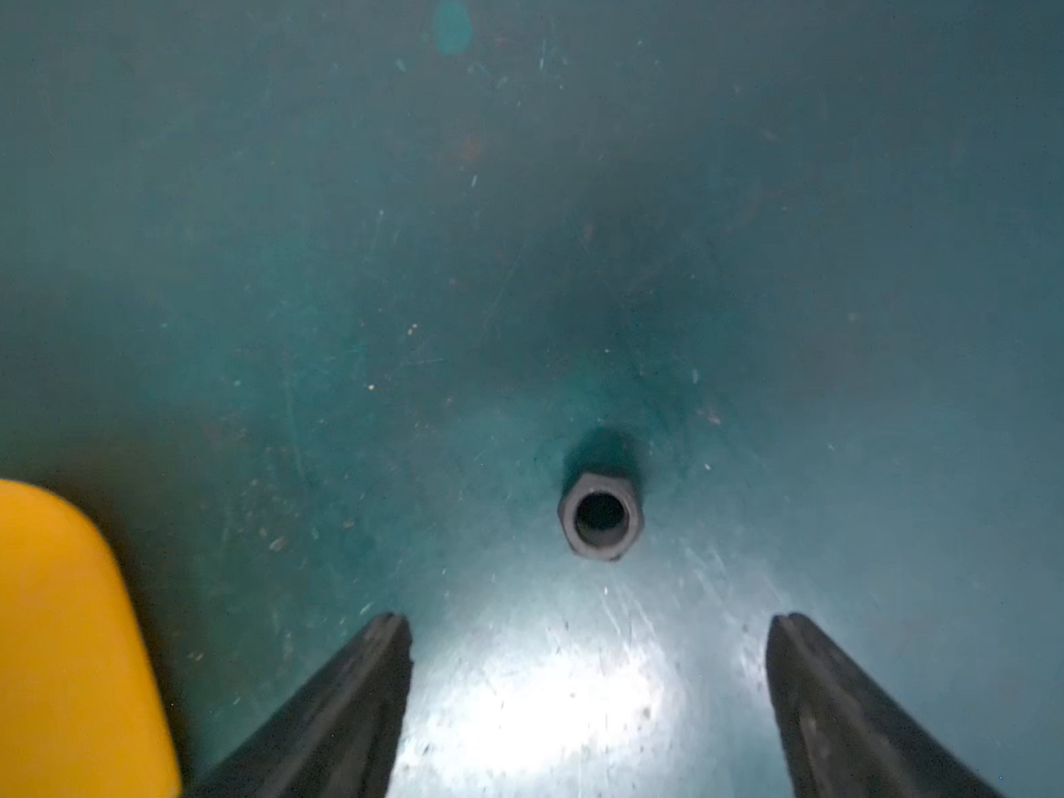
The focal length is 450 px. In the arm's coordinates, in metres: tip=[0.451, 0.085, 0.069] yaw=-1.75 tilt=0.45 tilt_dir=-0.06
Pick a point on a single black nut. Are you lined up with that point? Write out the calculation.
Single black nut: pixel (601, 515)
Where the gripper would land: (583, 565)
Offset right in the image ≈ 0.005 m
Offset up in the image ≈ 0.012 m
Image right, in the arm's axes = (cos(yaw), sin(yaw)) = (cos(-1.75), sin(-1.75)) = (-0.178, -0.984)
Image up, in the arm's axes = (-sin(yaw), cos(yaw)) = (0.984, -0.178)
Move = offset right * image right + offset up * image up = 0.005 * (-0.178, -0.984) + 0.012 * (0.984, -0.178) = (0.011, -0.007) m
Goal = tip + move = (0.451, 0.085) + (0.011, -0.007) = (0.462, 0.078) m
Distance to move = sqrt(0.011^2 + (-0.007)^2) = 0.013 m
Lined up (within 0.02 m)? 0.013 < 0.02, so yes
